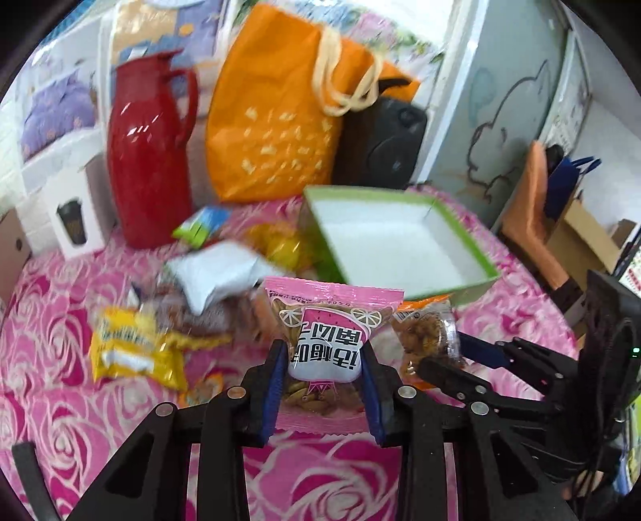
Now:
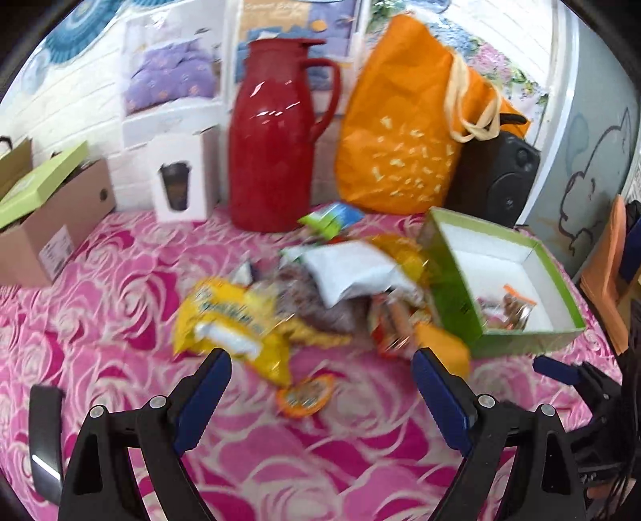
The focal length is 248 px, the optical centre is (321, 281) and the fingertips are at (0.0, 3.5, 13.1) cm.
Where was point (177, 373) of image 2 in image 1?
[104, 399]
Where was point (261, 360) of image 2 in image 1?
[157, 373]
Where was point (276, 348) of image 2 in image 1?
[166, 359]
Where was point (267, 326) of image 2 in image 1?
[155, 341]
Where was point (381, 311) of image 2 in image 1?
[247, 307]
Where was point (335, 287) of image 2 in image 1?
[199, 295]
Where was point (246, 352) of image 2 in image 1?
[144, 368]
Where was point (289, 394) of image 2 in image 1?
[188, 397]
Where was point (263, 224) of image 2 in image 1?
[152, 238]
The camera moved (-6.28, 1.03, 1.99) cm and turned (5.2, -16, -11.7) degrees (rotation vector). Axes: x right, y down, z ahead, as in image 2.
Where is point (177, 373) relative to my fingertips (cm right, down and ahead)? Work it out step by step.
Match in image 1: (104, 399)
Lens distortion: too large to triangulate
Depth by eye ≈ 18.7 cm
Right of the camera ≈ -13.2 cm
Down from the camera ≈ 8.4 cm
From the fingertips = (right, down, depth) - fingertips = (-13.2, 8.4, 18.7) - (0.0, 3.5, 13.1) = (-13.2, 4.9, 5.6) cm
Between the fingers? no
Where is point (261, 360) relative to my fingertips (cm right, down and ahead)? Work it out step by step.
Match in image 1: (157, 373)
Lens distortion: too large to triangulate
Depth by eye ≈ 19.1 cm
Right of the camera ≈ -5.0 cm
Down from the camera ≈ 6.5 cm
From the fingertips = (right, down, depth) - fingertips = (-5.0, 6.5, 19.1) - (0.0, 3.5, 13.1) = (-5.0, 3.0, 6.0) cm
Between the fingers? no
